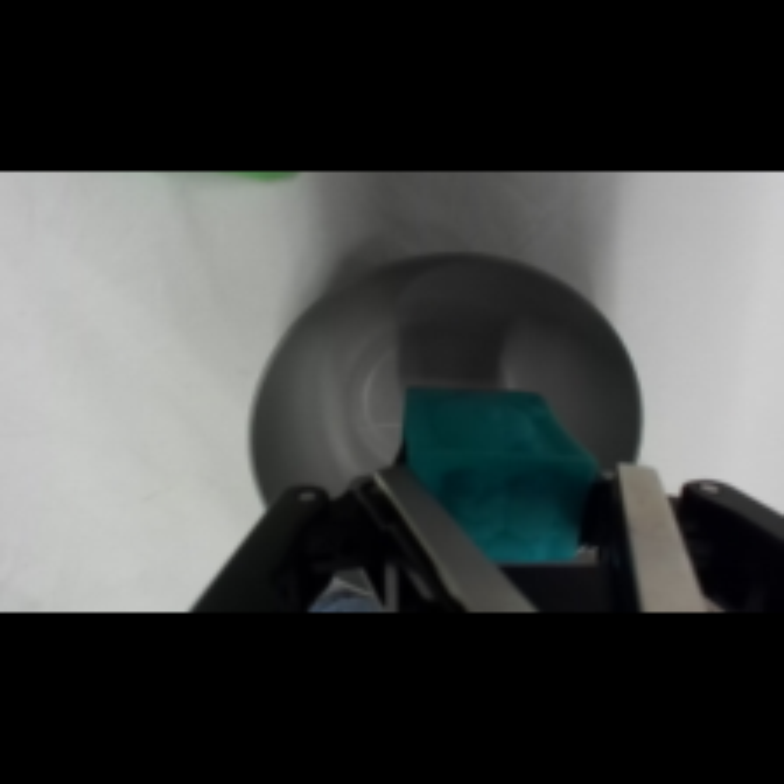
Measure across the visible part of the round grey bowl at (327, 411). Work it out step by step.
Physical span: about 14.6 cm
Opposite edges: (260, 386), (623, 352)
Span in the image = sqrt((623 - 260)^2 + (386 - 352)^2) = 365 px
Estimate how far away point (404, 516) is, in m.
0.094
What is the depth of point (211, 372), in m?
0.234
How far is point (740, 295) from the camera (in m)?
0.218
